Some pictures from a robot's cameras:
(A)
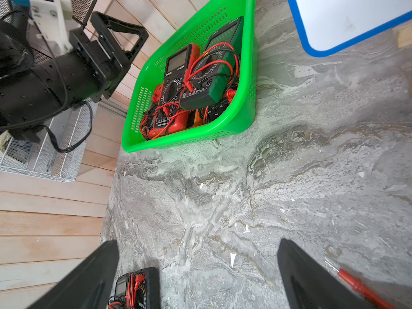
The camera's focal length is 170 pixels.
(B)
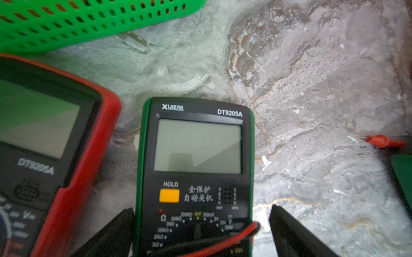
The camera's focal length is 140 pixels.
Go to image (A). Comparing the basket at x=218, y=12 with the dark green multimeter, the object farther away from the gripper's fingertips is the basket.
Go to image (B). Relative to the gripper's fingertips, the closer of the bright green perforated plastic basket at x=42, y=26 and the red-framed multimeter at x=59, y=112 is the red-framed multimeter.
